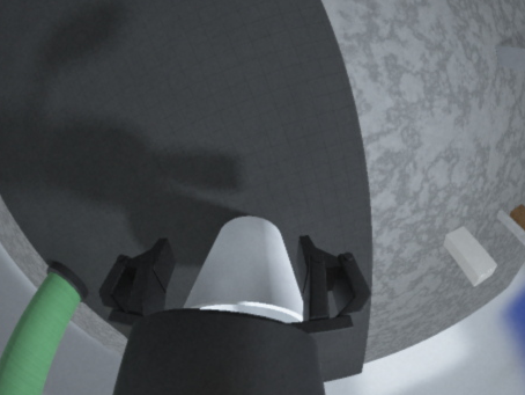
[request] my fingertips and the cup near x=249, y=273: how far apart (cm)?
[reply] 1.6
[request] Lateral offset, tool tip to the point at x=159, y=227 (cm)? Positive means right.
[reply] -8.2
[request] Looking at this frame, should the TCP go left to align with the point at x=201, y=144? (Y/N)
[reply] Y
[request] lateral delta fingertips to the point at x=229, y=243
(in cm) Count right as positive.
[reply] -0.6
